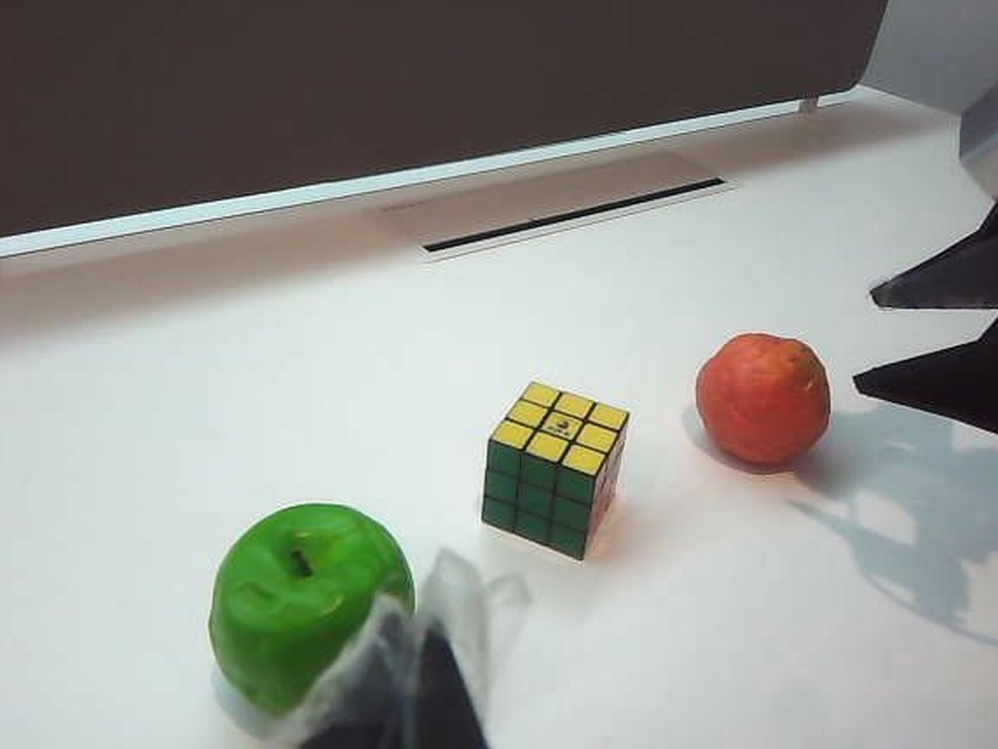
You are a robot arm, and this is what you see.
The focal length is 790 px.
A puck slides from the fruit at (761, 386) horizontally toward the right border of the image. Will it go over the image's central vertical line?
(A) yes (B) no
B
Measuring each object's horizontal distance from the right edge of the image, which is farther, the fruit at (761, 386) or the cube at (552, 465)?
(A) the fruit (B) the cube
B
